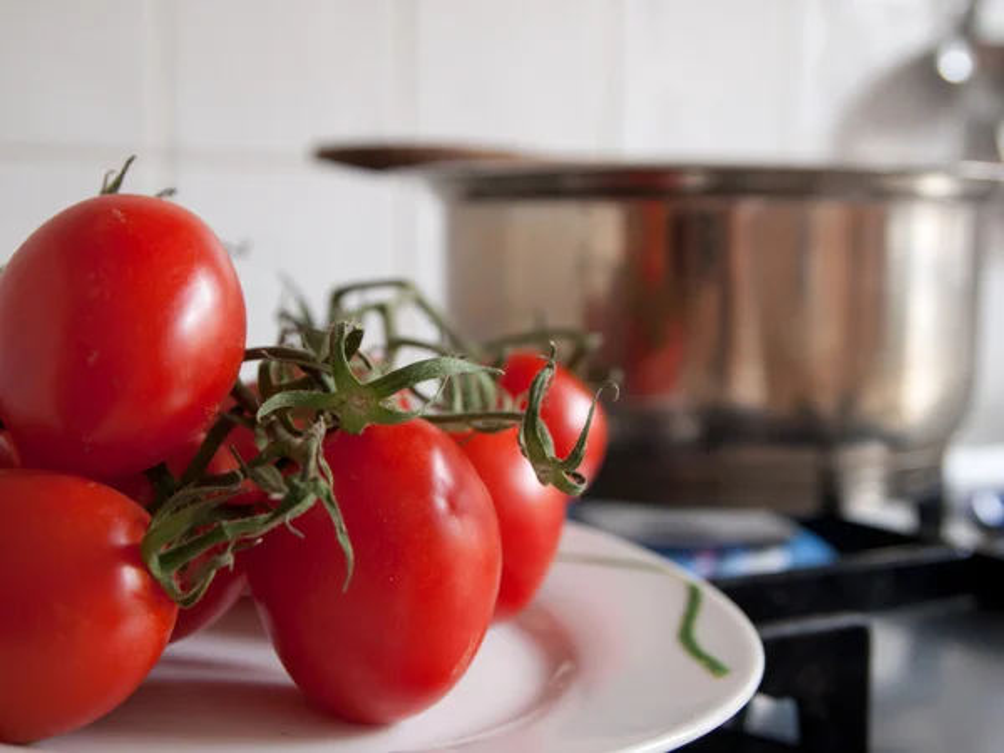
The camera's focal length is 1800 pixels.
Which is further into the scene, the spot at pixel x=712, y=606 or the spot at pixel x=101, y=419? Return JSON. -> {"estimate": "spot at pixel x=712, y=606"}
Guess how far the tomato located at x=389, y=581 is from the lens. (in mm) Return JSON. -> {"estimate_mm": 372}
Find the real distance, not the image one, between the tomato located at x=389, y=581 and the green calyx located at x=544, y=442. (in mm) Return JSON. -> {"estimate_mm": 43}
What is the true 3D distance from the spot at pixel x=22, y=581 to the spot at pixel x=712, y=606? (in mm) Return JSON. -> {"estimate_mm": 177}
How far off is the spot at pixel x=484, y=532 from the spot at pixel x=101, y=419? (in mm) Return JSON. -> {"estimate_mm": 84}
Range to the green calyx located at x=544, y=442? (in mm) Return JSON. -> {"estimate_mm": 369}
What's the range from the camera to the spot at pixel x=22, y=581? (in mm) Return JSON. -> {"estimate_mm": 348}
